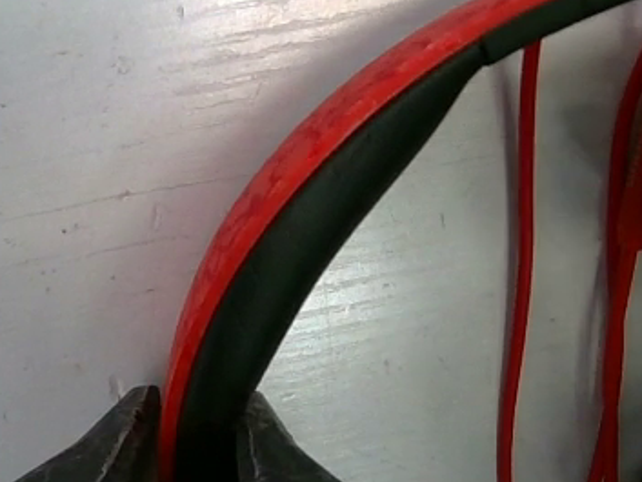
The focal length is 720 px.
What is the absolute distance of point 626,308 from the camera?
0.172 meters

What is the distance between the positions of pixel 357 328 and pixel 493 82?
0.182 feet

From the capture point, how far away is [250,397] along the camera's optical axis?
12.7cm

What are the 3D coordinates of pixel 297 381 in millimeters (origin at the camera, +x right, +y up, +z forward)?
(-5, -30, 153)

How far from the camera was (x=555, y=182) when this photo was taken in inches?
6.24

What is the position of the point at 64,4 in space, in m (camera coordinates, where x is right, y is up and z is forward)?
(-0.044, 0.041, 0.123)

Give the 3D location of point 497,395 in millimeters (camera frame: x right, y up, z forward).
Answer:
(40, -36, 168)

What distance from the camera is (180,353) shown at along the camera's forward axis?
0.401ft

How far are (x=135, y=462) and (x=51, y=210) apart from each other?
0.050 m

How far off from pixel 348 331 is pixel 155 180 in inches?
2.04

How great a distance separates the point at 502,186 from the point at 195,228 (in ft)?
0.210

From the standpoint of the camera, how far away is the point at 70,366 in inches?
5.42

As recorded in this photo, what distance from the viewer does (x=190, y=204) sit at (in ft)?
0.450

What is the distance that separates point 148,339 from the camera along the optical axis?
0.141m

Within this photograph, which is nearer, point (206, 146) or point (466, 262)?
point (206, 146)

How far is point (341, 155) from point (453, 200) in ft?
0.150

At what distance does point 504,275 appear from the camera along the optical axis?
6.32 inches

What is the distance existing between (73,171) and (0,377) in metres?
0.044

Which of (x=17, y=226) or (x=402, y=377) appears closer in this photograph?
(x=17, y=226)

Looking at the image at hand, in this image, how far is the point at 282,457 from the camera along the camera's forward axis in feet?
0.332
